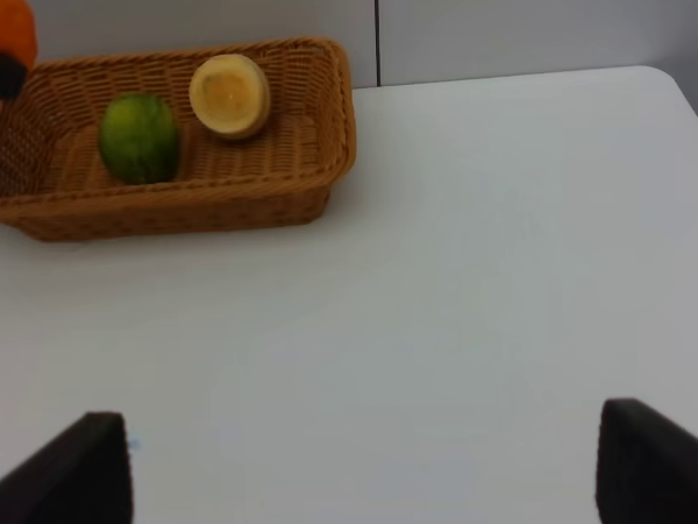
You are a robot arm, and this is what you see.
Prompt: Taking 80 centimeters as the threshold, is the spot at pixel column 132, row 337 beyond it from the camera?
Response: Nope.

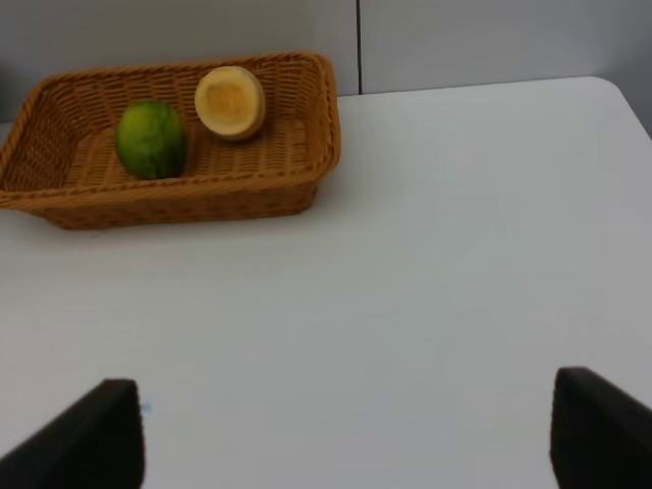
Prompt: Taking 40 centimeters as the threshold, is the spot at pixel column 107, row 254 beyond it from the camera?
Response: Yep.

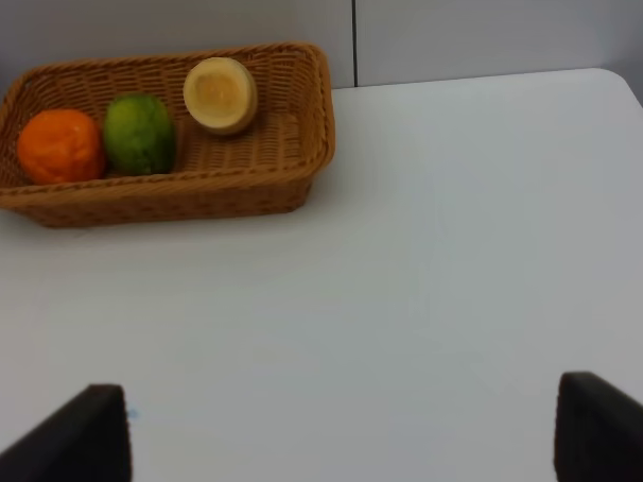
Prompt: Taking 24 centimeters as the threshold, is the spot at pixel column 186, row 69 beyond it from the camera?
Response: Yep.

